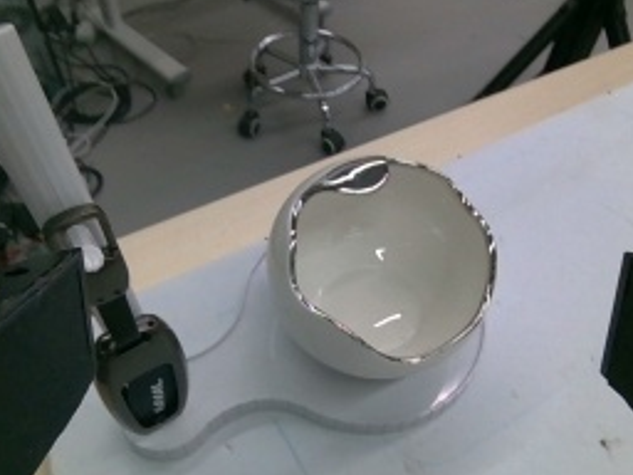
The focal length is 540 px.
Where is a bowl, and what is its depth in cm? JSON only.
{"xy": [384, 258], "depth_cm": 36.6}
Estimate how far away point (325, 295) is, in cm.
37.3
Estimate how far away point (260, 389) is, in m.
0.335
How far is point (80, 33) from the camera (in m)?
1.758
